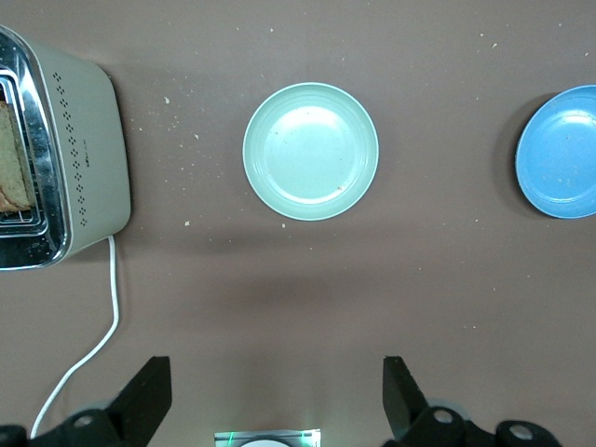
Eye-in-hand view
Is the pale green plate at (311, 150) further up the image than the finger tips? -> Yes.
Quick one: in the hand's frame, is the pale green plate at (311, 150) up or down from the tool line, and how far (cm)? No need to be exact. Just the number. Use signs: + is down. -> -14
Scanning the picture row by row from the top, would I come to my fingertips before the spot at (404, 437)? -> Yes.
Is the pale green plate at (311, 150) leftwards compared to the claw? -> No.
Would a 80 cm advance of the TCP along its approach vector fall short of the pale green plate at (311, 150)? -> No.
